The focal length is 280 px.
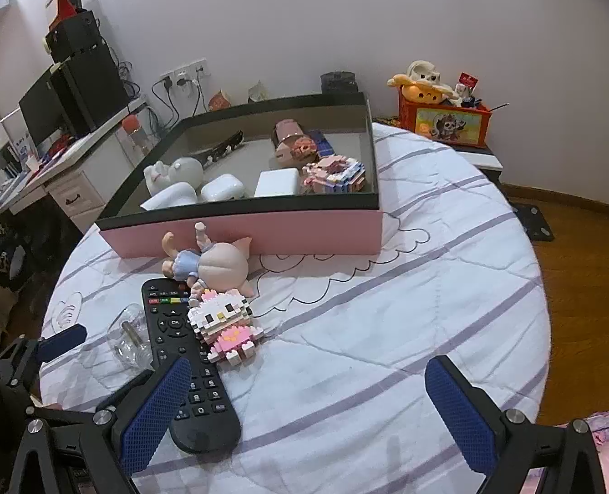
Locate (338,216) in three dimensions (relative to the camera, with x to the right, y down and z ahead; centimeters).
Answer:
(2.4, -2.2, 19.6)

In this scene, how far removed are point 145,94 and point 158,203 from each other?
1260 millimetres

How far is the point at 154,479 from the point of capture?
0.119 meters

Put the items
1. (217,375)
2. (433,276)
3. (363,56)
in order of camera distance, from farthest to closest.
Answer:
(363,56) → (433,276) → (217,375)

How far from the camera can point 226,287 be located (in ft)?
0.665

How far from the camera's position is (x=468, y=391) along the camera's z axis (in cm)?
7.3

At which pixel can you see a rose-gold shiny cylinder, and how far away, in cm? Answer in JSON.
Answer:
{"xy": [288, 146], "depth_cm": 28.6}

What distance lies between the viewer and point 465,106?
0.819 metres

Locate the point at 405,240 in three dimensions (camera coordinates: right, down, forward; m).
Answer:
(0.084, -0.007, 0.223)

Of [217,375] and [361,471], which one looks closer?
[361,471]

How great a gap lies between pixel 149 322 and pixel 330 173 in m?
0.203

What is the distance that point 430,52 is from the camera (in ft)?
2.717

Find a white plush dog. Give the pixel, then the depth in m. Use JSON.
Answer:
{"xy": [176, 173], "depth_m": 0.287}

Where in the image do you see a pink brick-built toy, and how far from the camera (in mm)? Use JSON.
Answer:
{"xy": [333, 173], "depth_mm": 265}

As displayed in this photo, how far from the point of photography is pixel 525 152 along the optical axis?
1034 millimetres

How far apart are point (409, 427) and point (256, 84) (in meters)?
1.239

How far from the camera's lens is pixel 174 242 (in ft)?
0.726

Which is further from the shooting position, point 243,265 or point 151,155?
point 151,155

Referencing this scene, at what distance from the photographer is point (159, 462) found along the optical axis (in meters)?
0.128

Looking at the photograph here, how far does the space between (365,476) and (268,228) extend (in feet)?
0.598
